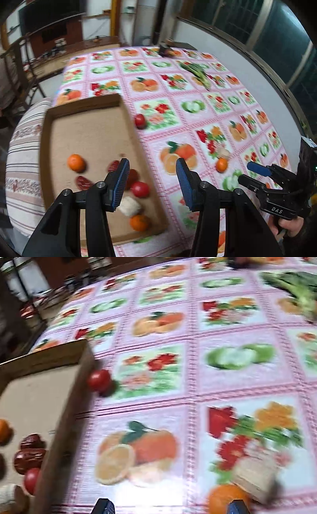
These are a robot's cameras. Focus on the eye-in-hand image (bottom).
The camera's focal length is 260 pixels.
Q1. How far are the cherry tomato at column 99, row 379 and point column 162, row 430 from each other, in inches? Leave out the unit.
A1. 4.5

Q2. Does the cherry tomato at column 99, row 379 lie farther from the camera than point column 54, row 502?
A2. Yes.

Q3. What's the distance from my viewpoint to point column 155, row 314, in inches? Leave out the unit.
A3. 17.9

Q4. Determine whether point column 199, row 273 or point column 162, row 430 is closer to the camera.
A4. point column 162, row 430

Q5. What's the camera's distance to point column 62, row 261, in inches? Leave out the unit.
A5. 92.0

